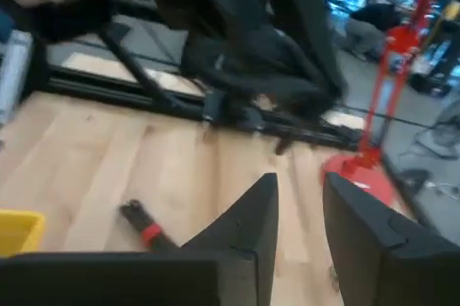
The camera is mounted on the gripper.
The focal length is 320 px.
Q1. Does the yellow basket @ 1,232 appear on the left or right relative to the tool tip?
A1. From the hand's current position, the yellow basket @ 1,232 is to the left.

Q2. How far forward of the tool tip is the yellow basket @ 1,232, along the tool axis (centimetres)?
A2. Counting only the direction the gripper points, the yellow basket @ 1,232 is ahead of the jaw tips by 15.7cm.

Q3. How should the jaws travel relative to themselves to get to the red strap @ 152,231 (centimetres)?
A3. The TCP reaches the red strap @ 152,231 after a tool-frame translation of 15.8cm to the left, 19.5cm down and 22.3cm forward.

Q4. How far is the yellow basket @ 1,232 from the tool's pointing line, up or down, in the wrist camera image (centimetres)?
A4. To bring the jaws onto the yellow basket @ 1,232 vertically in the wrist view, the gripper should travel 14.5cm down.

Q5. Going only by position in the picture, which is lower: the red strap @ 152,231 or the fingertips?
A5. The red strap @ 152,231 is lower in the picture.

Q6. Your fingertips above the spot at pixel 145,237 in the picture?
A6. Yes.

